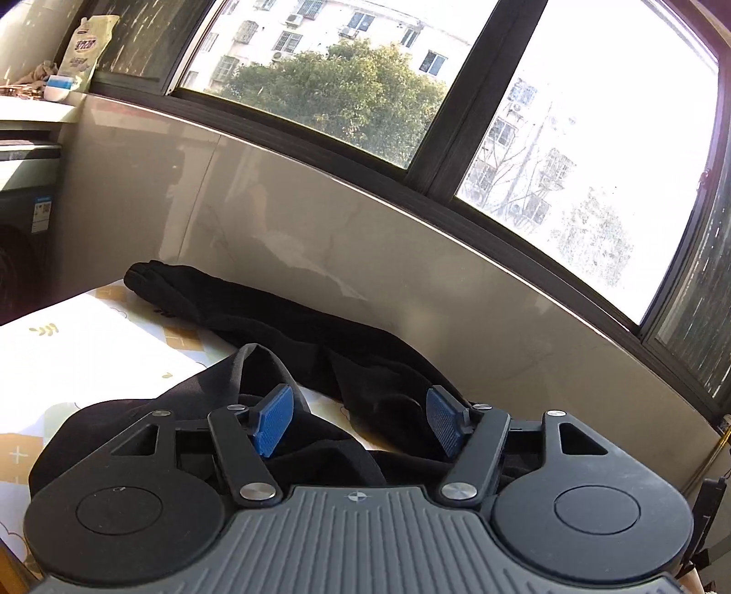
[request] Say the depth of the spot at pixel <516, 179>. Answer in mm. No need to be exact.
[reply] 650 mm
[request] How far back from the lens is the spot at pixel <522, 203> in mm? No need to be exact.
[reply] 663 mm
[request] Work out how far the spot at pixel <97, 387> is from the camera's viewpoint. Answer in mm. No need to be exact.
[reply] 270 mm
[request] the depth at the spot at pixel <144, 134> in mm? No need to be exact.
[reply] 569 mm
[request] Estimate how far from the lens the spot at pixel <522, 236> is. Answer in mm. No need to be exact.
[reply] 682 mm
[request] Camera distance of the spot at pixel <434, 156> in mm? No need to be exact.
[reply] 651 mm
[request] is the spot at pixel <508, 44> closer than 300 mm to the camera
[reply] nope
